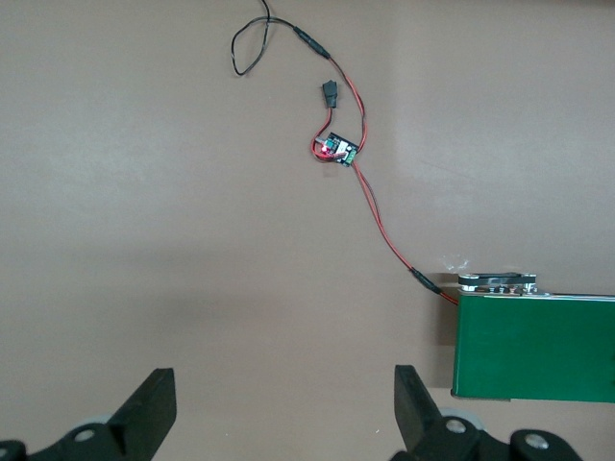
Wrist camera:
Q1. How far laterally do the gripper fingers have to travel to be aligned with the small circuit board at (336, 146)?
a: right: 1.9 inches
b: left: 1.9 inches
A1. a

Q2. How much does the wrist need to advance for the fingertips to be even with the small circuit board at (336, 146)?
a: 16.3 inches
b: 11.3 inches
c: 7.8 inches
A2. a

Q3. Operator here: in the gripper camera, should I jog up or down to aim at the small circuit board at (336, 146)?
a: up
b: down
A3. a

